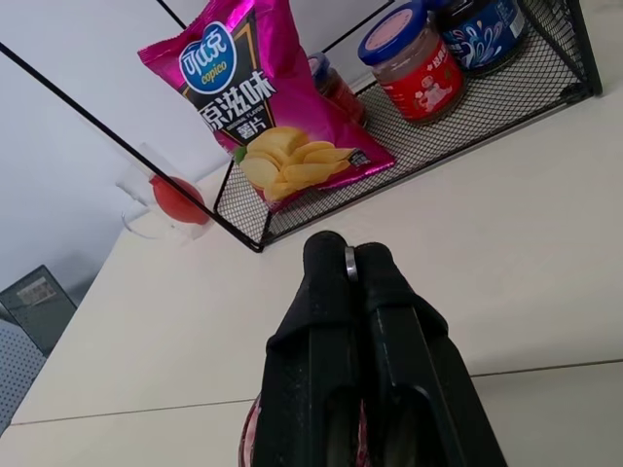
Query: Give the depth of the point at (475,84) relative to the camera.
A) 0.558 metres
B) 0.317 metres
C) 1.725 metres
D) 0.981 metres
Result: B
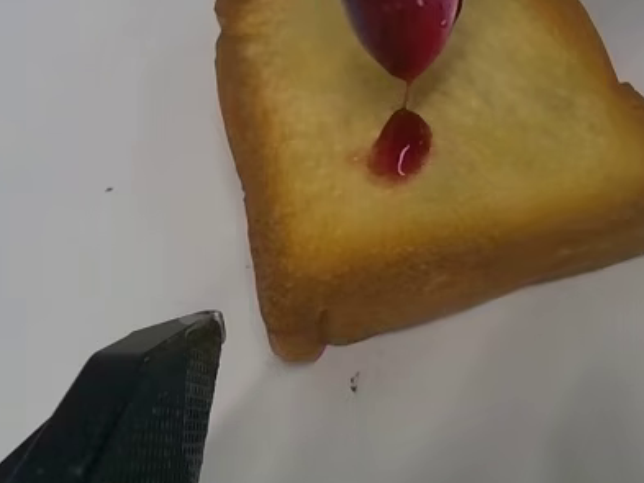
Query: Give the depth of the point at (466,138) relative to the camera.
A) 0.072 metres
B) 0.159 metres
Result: B
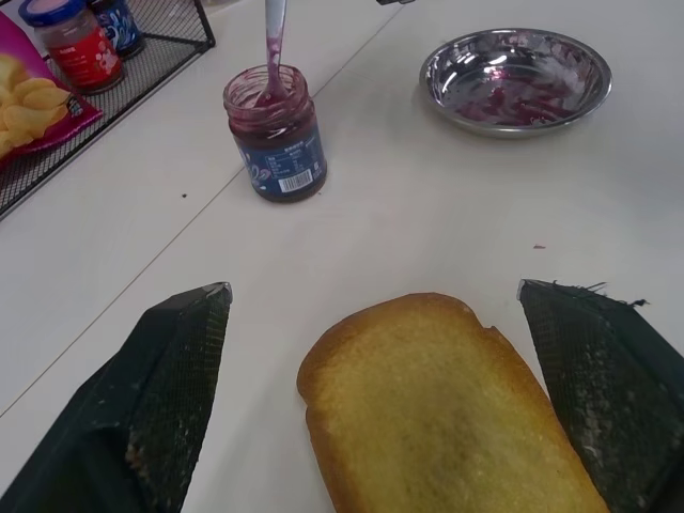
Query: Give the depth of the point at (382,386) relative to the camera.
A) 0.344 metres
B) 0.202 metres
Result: B
